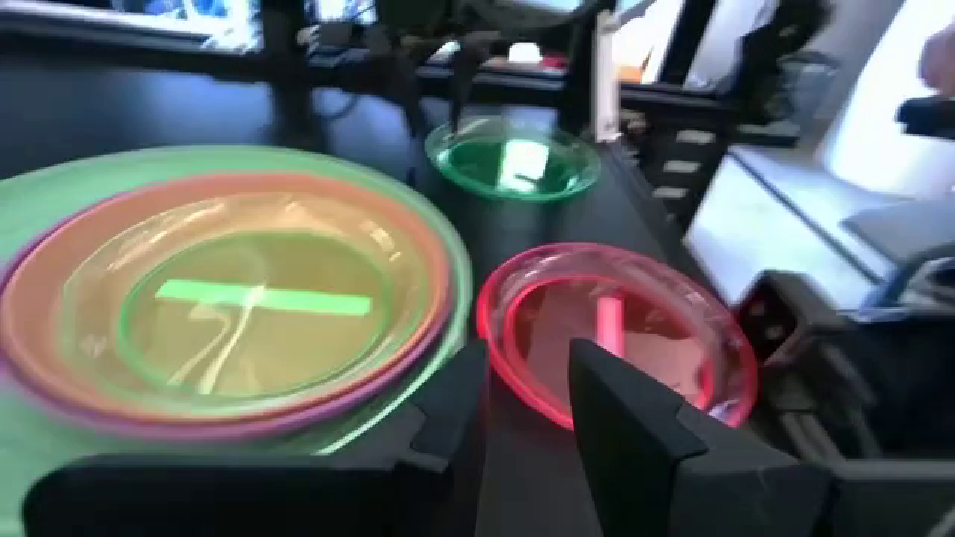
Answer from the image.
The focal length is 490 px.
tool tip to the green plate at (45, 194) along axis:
15.5 cm
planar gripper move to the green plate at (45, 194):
Left by 24.2 cm, up by 0.8 cm
